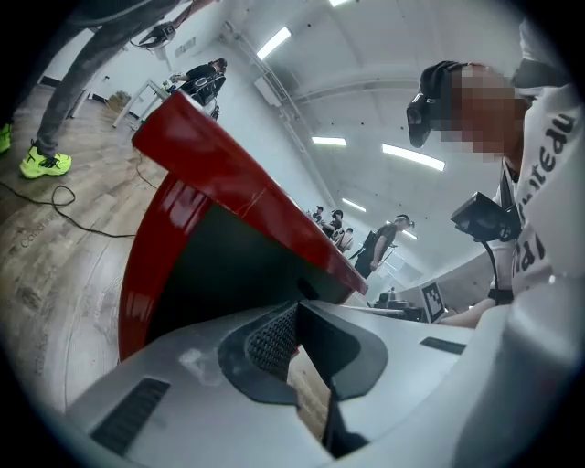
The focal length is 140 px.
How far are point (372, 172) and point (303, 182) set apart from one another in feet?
8.72

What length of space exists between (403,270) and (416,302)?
234.77 inches

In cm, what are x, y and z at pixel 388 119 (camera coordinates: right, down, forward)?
(200.5, -247.2, 217.0)

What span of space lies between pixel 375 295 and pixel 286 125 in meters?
6.53

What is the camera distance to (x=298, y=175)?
16.988 ft

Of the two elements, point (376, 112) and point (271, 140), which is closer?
point (376, 112)

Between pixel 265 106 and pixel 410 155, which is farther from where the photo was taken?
pixel 265 106

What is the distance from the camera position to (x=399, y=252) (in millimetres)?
4722

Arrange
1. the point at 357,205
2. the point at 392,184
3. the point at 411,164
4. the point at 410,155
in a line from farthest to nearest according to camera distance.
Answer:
the point at 357,205 > the point at 392,184 > the point at 411,164 > the point at 410,155

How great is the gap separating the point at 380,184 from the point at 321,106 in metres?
3.14

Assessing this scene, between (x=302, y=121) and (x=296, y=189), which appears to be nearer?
(x=302, y=121)

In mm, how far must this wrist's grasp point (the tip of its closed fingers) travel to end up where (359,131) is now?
4383

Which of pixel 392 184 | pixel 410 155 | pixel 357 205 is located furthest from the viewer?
pixel 357 205

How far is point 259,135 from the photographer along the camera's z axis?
3662 millimetres

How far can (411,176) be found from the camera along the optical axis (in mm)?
3001

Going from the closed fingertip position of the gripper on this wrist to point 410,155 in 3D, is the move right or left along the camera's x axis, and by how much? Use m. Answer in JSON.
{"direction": "right", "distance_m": 2.001}

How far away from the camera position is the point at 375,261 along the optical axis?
5.059 ft

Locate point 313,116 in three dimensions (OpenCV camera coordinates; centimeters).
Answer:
(51.5, -364.9, 358.5)

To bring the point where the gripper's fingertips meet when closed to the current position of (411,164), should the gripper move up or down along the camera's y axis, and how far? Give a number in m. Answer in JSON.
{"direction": "up", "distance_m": 1.776}

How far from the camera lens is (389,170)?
346.6 centimetres

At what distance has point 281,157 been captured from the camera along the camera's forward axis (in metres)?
4.44

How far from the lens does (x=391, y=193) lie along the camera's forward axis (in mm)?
4196

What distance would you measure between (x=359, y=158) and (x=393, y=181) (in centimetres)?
130.5

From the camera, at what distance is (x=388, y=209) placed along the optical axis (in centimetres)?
513.6

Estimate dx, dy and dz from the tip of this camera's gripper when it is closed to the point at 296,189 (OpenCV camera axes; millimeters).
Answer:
(-6, -1801, 5358)

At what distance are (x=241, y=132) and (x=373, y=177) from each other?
444.7 centimetres

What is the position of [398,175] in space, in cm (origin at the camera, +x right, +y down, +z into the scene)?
(299.6, -166.8, 335.9)
